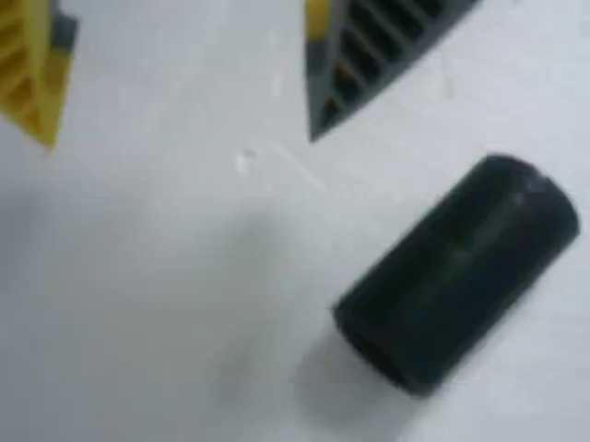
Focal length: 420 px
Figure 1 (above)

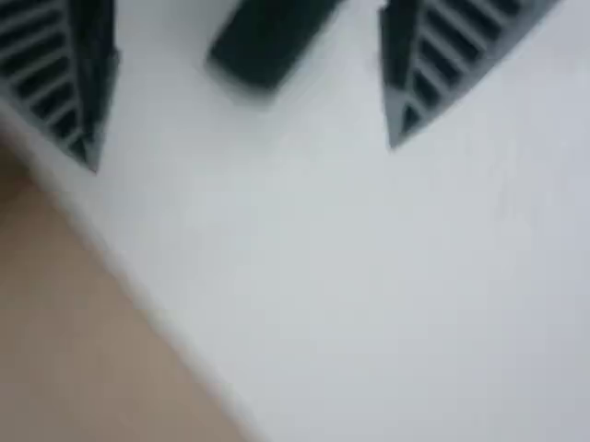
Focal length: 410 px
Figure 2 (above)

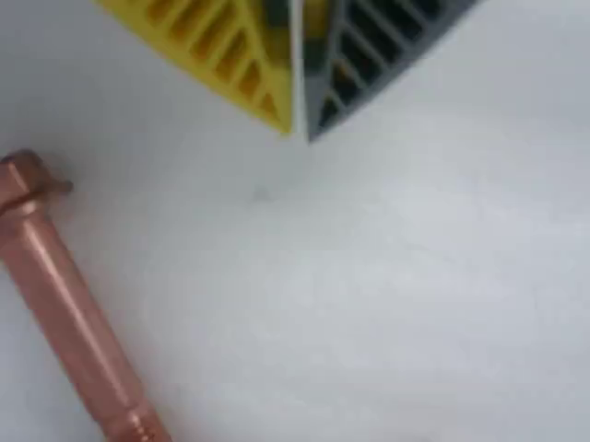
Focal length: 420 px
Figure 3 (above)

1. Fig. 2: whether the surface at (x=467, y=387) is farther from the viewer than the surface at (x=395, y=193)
Nope.
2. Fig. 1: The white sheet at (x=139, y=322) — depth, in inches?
7.0
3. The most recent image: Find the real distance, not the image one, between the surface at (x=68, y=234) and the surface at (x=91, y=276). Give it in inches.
0.8
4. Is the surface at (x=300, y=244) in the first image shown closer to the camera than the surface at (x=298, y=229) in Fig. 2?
Yep.
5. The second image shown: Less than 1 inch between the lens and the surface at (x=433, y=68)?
Nope.
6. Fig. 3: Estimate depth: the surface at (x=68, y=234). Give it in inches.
6.9
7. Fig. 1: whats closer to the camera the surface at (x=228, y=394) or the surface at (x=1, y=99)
surface at (x=1, y=99)
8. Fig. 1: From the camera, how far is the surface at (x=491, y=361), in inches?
6.7
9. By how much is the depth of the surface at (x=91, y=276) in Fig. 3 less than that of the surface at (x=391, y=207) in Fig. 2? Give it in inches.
1.1
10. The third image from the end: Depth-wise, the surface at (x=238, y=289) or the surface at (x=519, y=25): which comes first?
surface at (x=519, y=25)
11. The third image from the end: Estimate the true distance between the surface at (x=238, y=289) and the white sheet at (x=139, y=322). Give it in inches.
1.8
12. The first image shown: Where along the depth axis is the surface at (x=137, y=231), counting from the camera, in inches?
6.7
